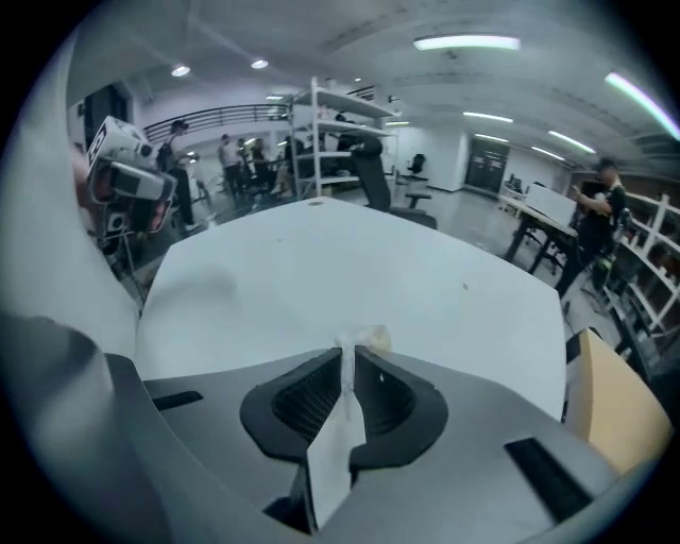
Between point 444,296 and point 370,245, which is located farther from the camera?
point 370,245

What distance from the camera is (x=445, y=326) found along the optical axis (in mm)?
157

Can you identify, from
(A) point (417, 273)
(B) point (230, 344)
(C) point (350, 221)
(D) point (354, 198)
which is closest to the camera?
(B) point (230, 344)

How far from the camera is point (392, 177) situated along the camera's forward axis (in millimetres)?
3112

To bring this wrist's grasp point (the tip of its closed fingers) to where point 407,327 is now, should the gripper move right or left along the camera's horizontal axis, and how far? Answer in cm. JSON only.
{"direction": "right", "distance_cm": 7.1}

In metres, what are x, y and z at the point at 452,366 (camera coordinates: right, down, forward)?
(0.098, 0.089, 0.122)

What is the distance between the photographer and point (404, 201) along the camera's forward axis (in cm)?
380.2

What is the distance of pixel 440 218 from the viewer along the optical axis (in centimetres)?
276.0

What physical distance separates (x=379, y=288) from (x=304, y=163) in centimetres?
279.3

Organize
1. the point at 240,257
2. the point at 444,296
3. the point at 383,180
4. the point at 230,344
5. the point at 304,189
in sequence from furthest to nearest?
the point at 304,189
the point at 383,180
the point at 240,257
the point at 444,296
the point at 230,344

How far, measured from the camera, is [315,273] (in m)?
0.24

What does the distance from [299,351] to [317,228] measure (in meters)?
0.29

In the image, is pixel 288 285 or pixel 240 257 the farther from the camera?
pixel 240 257

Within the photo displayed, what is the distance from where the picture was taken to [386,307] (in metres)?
0.18

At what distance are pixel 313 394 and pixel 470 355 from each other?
0.496 feet

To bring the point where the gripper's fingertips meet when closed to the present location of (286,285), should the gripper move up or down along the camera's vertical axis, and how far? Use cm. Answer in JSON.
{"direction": "up", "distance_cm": 3.3}

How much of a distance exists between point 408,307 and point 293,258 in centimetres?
19.7

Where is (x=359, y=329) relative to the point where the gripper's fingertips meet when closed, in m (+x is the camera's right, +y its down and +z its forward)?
(0.020, 0.008, 0.054)

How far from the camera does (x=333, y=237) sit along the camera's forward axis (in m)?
0.33

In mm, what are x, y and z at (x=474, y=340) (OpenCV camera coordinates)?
(137, 75, 139)

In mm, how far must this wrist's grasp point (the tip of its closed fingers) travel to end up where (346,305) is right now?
83

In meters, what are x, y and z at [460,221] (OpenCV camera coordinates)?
(2.169, -0.949, 2.642)

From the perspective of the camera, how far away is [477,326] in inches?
5.97

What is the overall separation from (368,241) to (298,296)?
0.585 feet

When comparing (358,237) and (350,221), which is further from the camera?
(350,221)

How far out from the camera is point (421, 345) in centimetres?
14.3

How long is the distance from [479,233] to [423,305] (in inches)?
120.06
